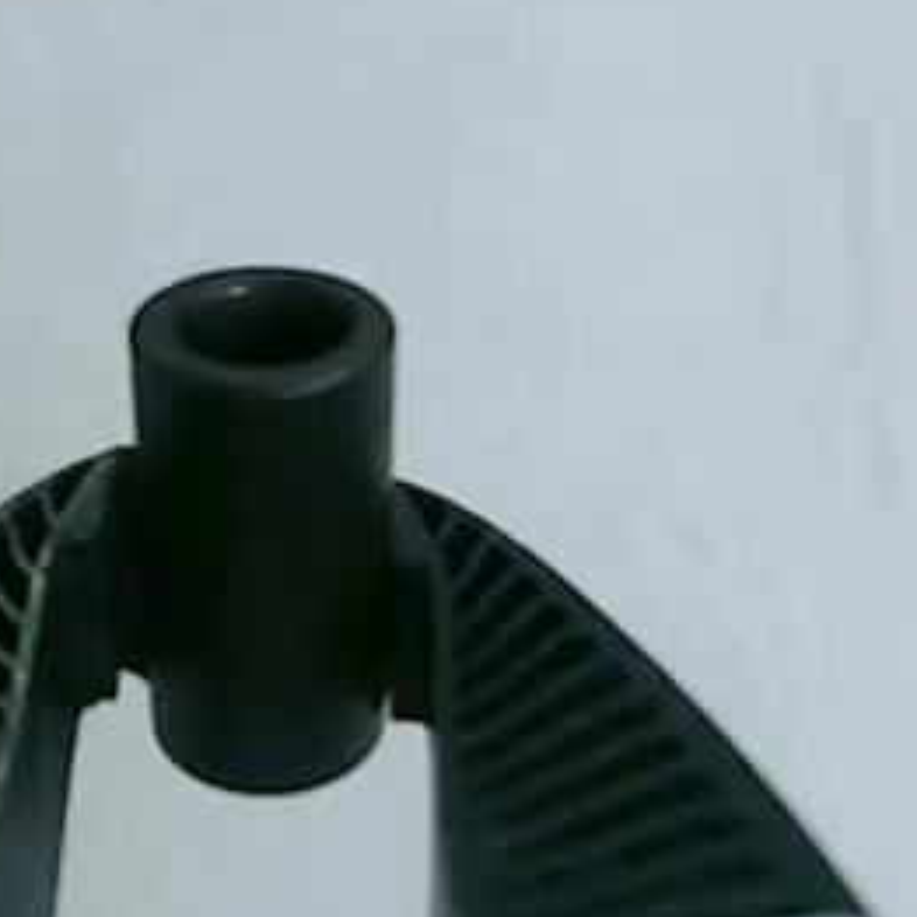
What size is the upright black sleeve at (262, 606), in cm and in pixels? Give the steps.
Actual size ≈ 4.4 cm
Opposite edges: (262, 267), (262, 792)
Apparent size = 792 − 267 = 525 px
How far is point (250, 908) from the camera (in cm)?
18.9
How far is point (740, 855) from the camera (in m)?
0.088
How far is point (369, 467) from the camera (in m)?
0.123
